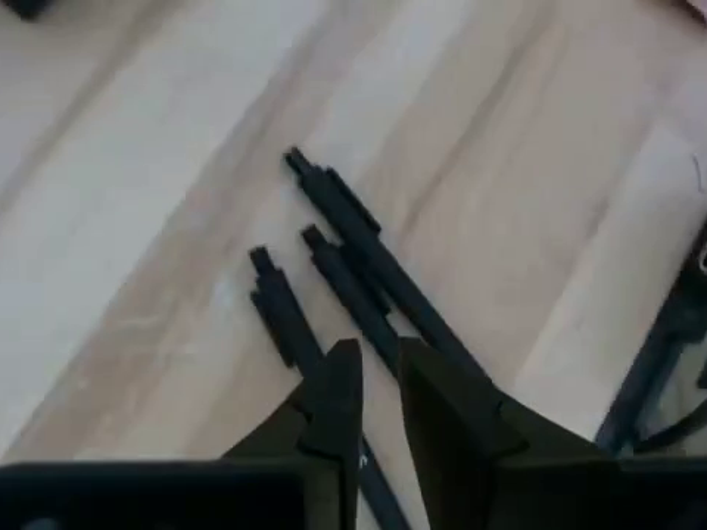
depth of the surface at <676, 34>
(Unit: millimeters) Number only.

217

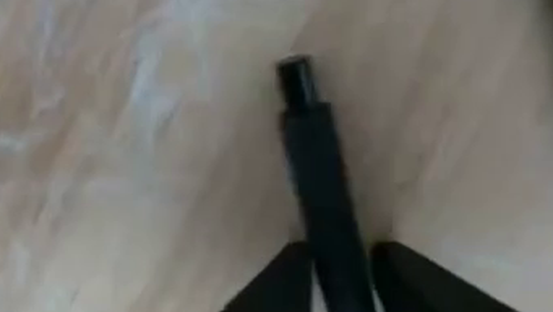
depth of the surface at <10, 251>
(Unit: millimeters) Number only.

82

